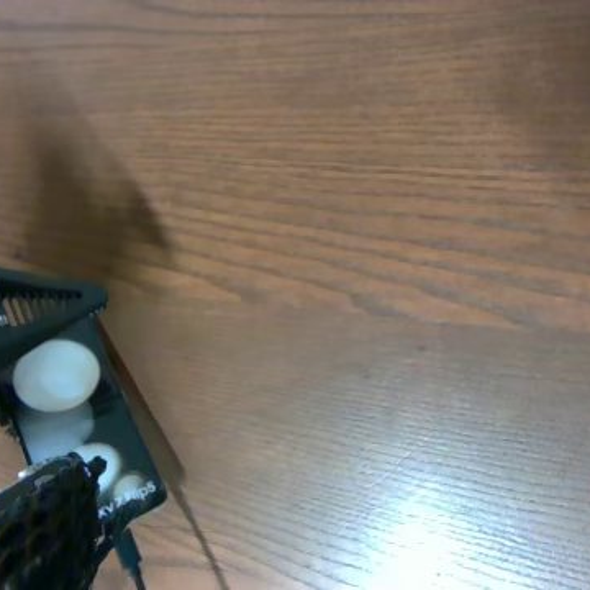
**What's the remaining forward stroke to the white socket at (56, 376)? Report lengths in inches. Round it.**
8 inches

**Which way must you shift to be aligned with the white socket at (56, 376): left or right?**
Left

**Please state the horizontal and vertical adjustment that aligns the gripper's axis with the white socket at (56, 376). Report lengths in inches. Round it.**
Left: 7 inches, down: 4 inches

